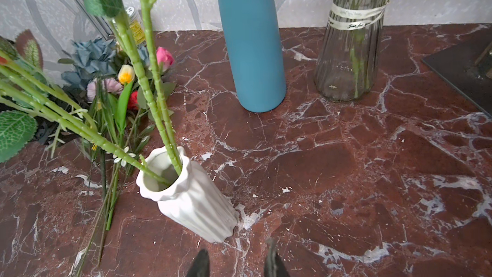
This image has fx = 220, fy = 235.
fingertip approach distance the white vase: 0.100 m
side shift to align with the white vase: left 0.044 m
